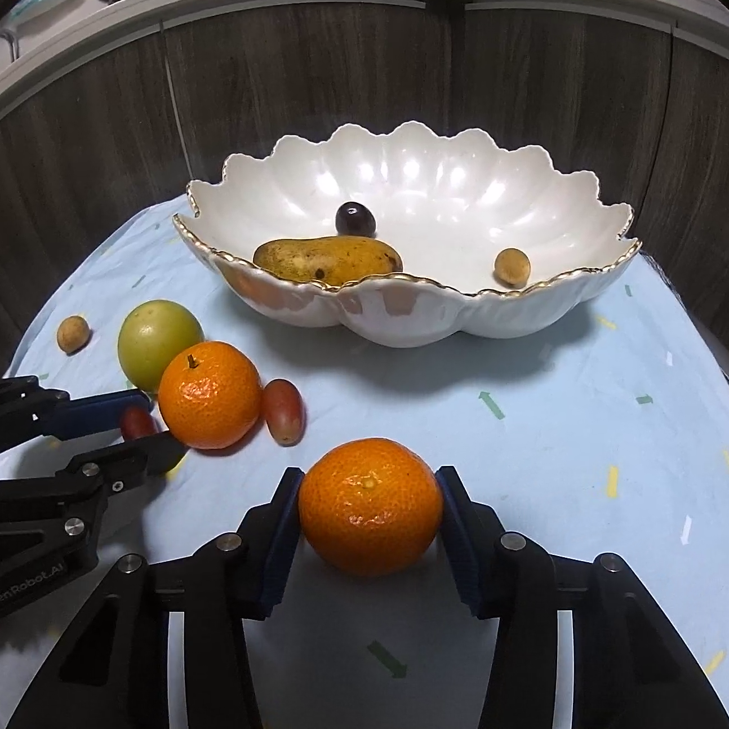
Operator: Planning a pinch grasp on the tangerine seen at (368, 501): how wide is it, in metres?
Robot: That'd be about 0.042 metres.
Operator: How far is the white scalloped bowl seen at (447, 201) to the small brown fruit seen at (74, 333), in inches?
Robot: 12.2 inches
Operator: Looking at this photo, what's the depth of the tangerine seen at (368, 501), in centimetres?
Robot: Its depth is about 9.0 centimetres.
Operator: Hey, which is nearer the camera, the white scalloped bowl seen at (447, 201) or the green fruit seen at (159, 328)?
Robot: Going with the green fruit.
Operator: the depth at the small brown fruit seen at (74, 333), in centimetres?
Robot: Maybe 17.5 centimetres.
